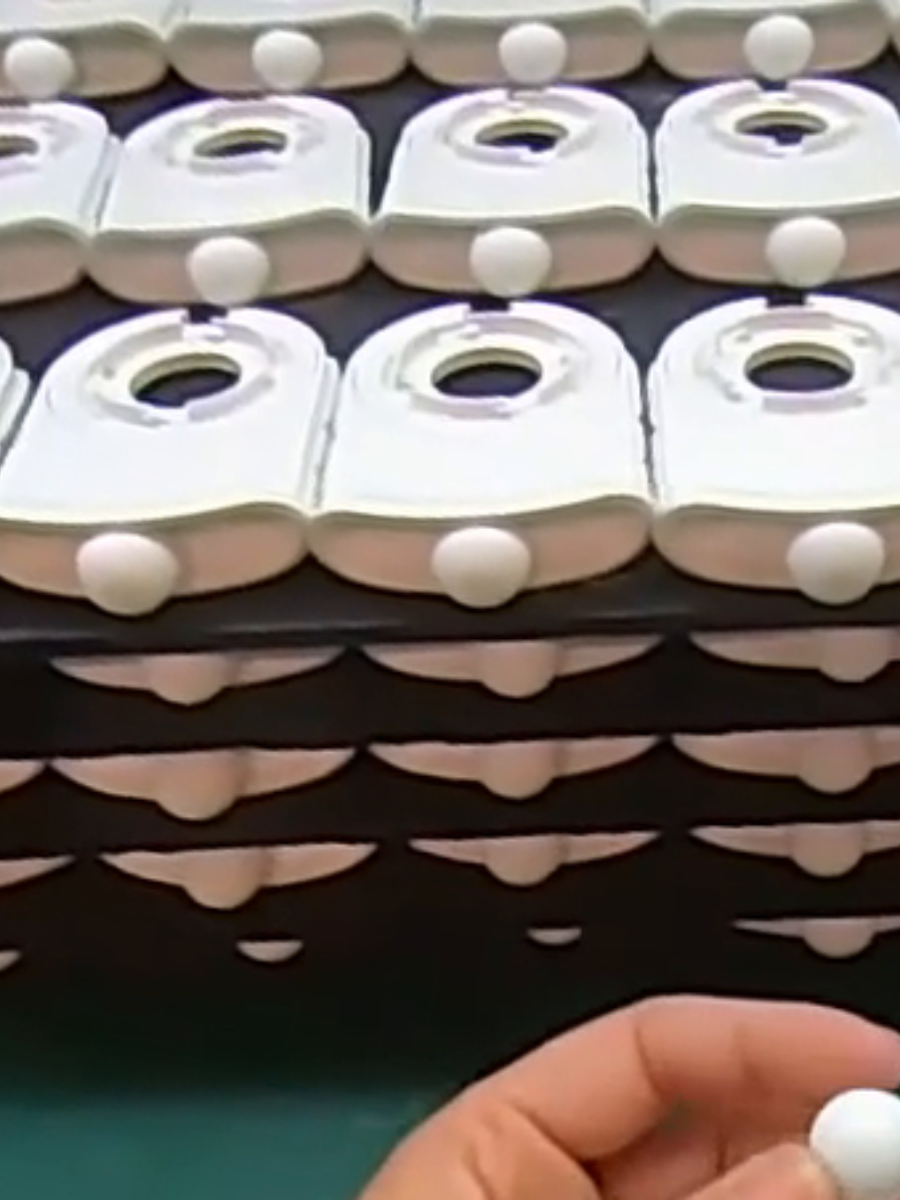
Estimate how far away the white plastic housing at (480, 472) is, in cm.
32.5
